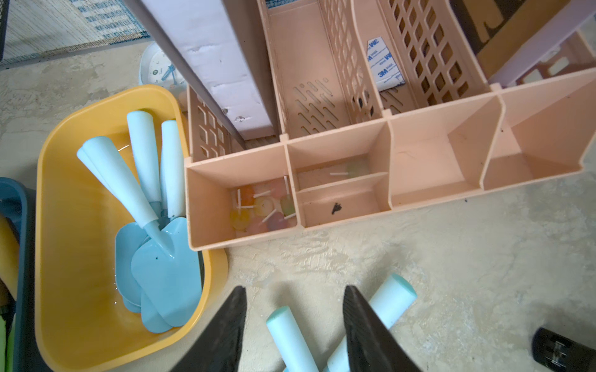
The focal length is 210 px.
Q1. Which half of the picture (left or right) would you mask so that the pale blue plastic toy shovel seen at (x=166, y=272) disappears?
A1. Left.

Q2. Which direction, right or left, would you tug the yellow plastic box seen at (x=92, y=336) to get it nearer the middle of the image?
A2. Right.

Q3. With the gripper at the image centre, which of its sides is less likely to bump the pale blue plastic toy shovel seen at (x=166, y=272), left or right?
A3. Right.

